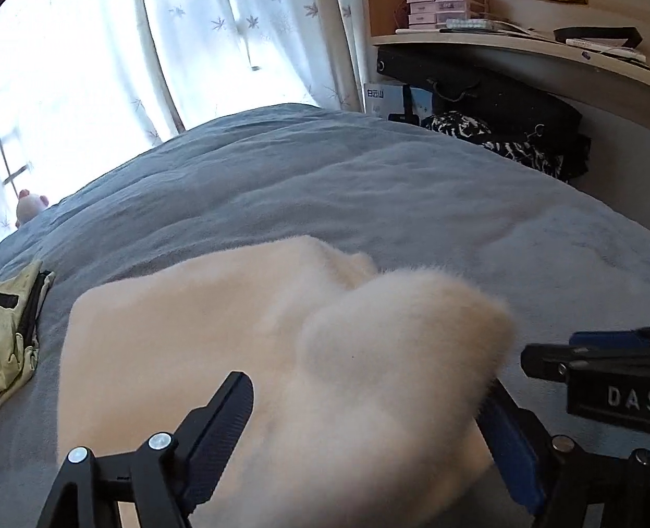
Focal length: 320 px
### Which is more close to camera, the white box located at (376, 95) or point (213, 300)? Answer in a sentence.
The nearer one is point (213, 300).

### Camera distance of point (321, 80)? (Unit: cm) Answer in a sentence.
The depth is 113.1 cm.

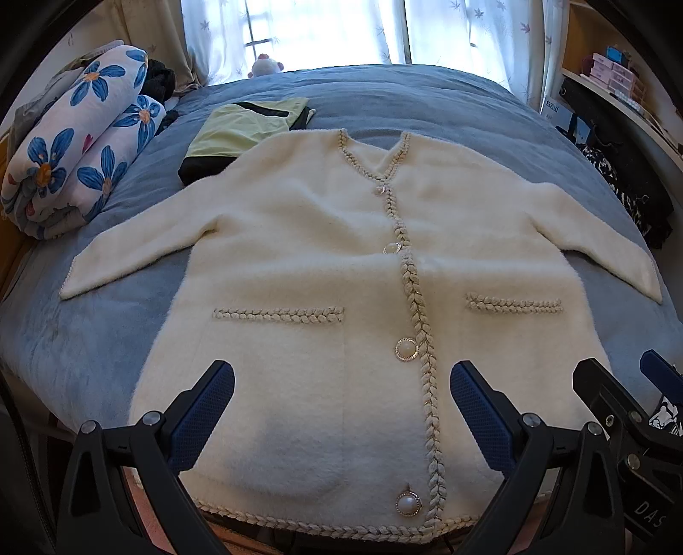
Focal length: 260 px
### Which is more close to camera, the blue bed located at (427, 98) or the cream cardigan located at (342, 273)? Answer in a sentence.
The nearer one is the cream cardigan.

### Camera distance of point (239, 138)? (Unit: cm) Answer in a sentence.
The depth is 46.5 cm.

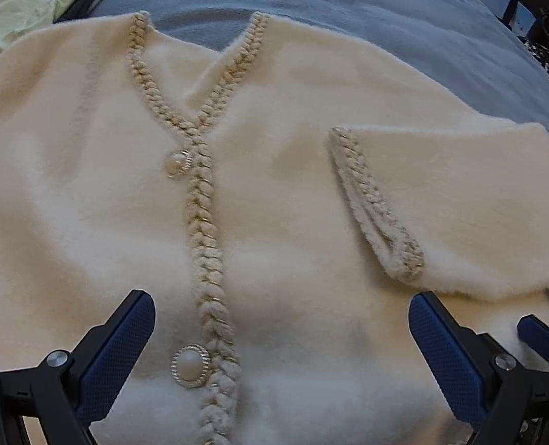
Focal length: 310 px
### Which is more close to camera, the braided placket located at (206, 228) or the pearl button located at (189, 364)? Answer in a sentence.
The nearer one is the pearl button.

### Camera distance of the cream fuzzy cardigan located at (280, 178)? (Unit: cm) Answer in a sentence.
The depth is 20.3 cm.

